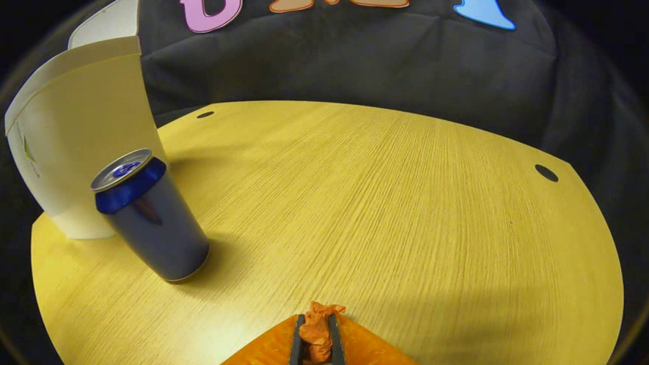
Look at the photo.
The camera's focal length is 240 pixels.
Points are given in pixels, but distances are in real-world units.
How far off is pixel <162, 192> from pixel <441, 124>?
That's roughly 512 mm.

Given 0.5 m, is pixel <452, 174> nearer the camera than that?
yes

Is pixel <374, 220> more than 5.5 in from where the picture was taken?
yes

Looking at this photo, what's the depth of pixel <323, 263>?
The depth is 167 mm.

